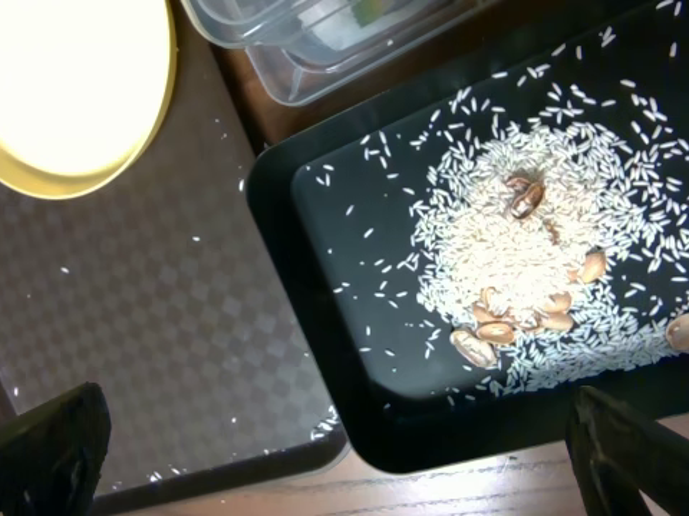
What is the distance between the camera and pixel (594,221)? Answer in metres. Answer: 0.240
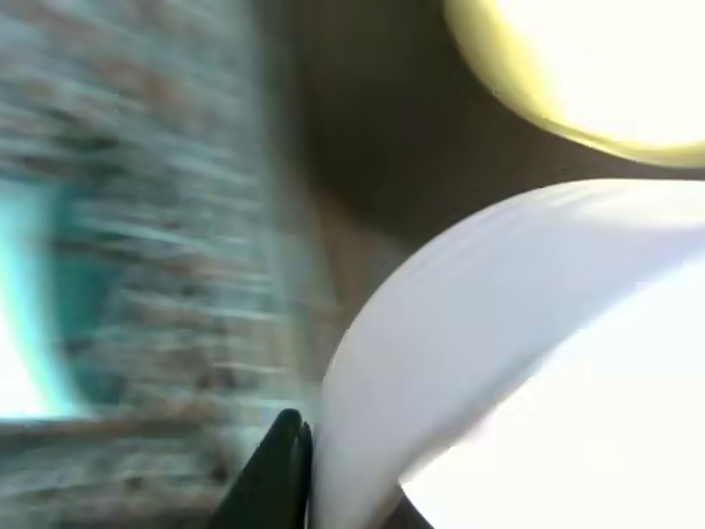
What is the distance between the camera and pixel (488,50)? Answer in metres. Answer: 0.275
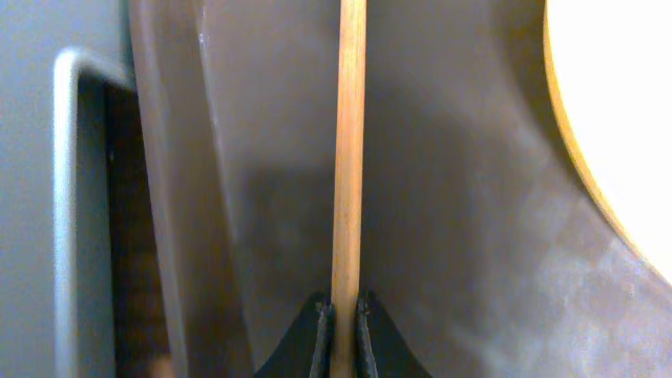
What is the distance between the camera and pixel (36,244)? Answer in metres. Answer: 0.069
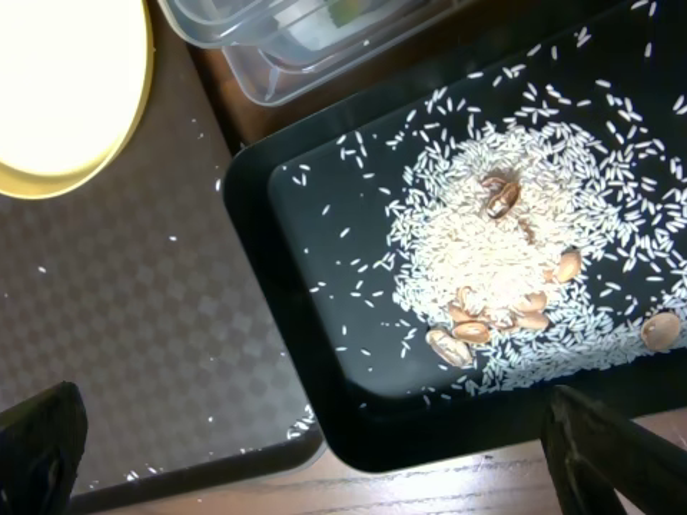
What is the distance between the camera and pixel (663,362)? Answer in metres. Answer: 0.246
